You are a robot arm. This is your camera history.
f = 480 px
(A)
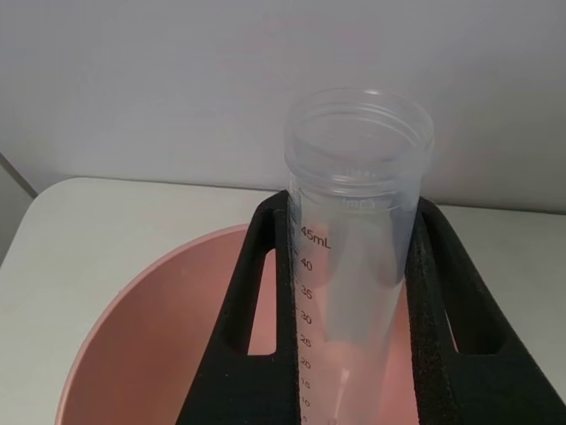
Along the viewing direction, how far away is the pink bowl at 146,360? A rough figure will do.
It's roughly 205 millimeters from the lens.
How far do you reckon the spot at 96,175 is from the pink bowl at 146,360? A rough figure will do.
About 148 millimeters, straight-line.
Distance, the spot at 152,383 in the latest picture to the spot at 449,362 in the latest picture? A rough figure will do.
Best guess: 165 millimeters.
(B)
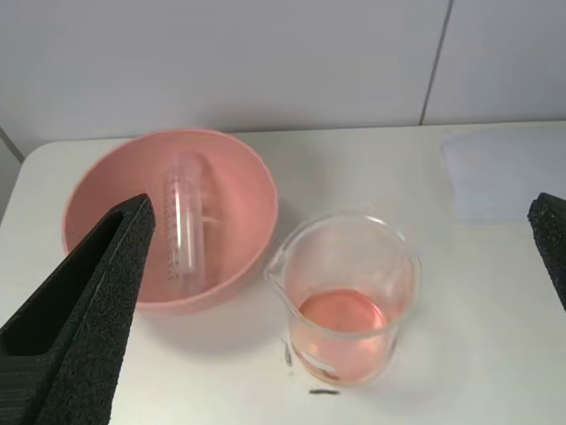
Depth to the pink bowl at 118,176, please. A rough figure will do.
378 millimeters.
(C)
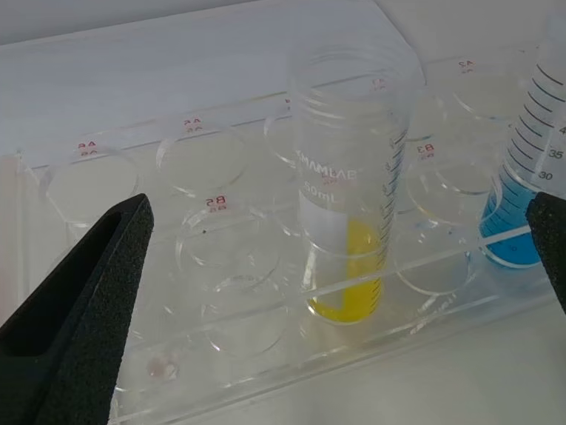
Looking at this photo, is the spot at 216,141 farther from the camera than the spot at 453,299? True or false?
true
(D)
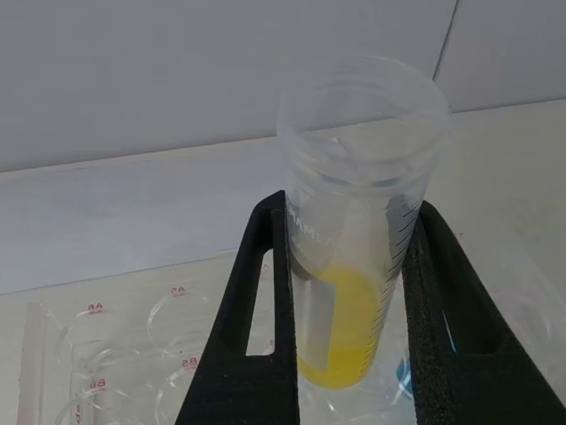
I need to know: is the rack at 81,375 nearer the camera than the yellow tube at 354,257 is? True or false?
false
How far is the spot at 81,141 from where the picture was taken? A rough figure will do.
The depth is 374 millimeters.
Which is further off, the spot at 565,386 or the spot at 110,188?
That would be the spot at 110,188.
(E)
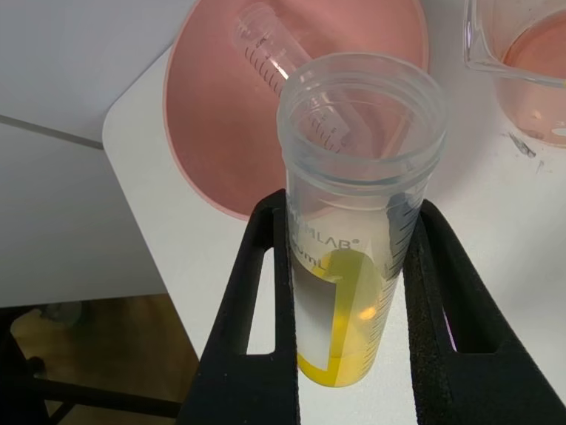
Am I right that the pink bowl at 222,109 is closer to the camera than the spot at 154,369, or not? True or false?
true
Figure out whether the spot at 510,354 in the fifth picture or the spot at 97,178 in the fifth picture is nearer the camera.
It's the spot at 510,354 in the fifth picture.
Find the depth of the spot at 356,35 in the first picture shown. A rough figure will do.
The depth is 193 millimeters.
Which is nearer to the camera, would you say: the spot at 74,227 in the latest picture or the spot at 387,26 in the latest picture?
Closer: the spot at 387,26 in the latest picture
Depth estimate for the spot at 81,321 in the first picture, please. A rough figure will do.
About 265 millimeters.
